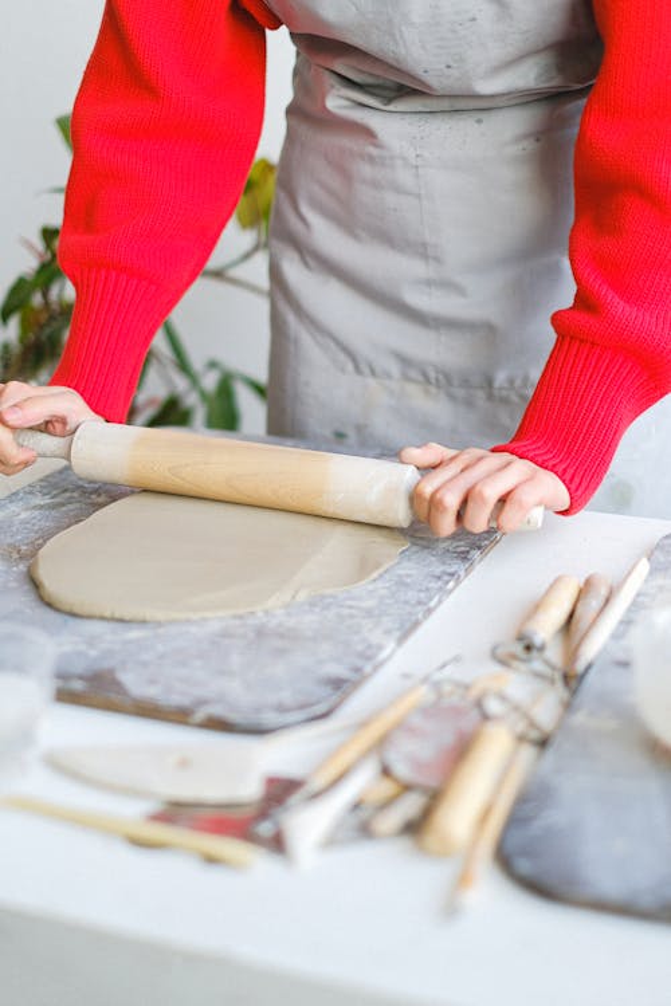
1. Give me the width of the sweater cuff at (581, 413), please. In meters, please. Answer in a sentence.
The sweater cuff at (581, 413) has a width of 0.08 m.
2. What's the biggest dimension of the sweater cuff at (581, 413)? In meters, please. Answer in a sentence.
Physically, the sweater cuff at (581, 413) is about 0.14 m in length.
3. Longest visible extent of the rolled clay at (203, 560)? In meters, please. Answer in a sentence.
The estimated length of the rolled clay at (203, 560) is 0.29 m.
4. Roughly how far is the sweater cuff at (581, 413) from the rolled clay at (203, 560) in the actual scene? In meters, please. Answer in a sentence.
Taking depth into account, the sweater cuff at (581, 413) and the rolled clay at (203, 560) are 0.35 m apart.
